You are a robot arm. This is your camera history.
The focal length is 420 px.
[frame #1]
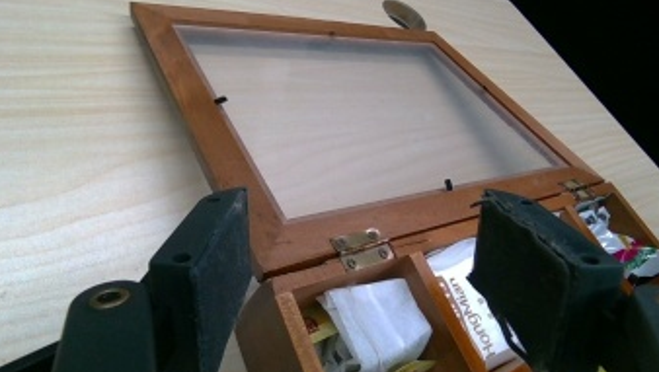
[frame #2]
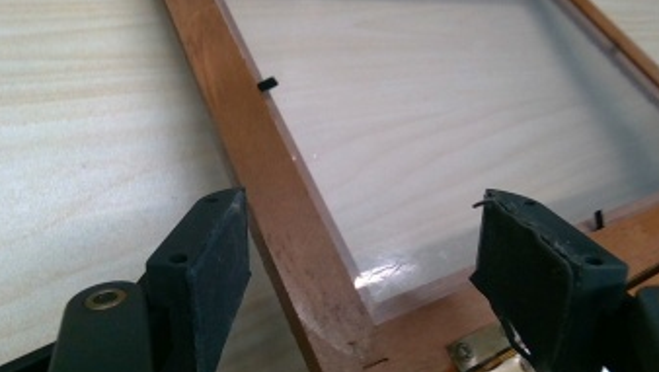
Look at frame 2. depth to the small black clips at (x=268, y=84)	0.132 m
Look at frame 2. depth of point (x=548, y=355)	0.073 m
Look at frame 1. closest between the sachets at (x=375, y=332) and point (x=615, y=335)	point (x=615, y=335)
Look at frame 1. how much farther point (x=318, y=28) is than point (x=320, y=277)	0.169 m
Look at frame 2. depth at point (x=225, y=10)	0.150 m
